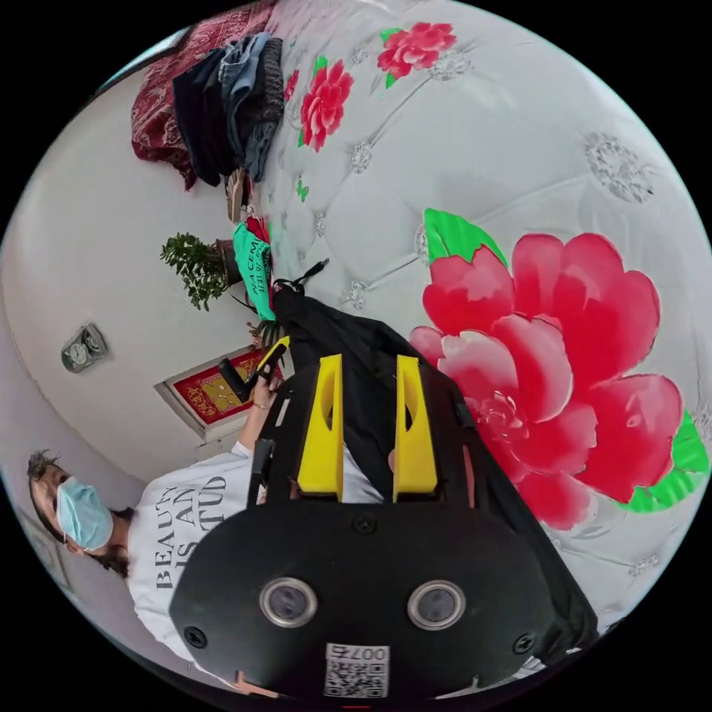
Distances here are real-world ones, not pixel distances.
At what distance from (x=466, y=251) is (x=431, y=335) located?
70 millimetres

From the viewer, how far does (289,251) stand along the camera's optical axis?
41.2 cm

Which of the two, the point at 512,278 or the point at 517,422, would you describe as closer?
the point at 512,278

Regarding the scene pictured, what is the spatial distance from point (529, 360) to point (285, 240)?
50.3 cm

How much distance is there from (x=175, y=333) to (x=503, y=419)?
6.305 ft

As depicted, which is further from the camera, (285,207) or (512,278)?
(285,207)

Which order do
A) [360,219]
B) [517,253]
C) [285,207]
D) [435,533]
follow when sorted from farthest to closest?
[285,207]
[360,219]
[517,253]
[435,533]

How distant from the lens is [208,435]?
7.528 ft

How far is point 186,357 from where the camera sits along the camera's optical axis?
1.45 metres

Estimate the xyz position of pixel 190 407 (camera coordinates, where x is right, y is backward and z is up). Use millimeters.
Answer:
(-1951, -1935, -522)

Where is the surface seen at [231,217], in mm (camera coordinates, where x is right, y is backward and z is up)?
(-679, -834, 779)

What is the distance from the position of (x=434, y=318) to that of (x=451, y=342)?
0.072 ft

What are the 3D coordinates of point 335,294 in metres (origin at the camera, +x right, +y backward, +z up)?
(-0.031, -0.283, 0.096)

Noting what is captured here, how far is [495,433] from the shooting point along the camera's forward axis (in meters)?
0.13

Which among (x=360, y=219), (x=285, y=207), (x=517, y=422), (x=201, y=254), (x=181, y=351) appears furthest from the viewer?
(x=181, y=351)

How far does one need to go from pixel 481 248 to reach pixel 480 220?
1.7 centimetres

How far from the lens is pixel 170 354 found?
134.5cm

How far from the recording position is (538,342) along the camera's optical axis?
86 mm

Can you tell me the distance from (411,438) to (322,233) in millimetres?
286

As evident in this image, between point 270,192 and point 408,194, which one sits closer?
point 408,194

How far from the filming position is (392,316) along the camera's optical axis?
7.55 inches

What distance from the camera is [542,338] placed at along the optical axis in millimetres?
84

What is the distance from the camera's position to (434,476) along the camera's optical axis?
60mm
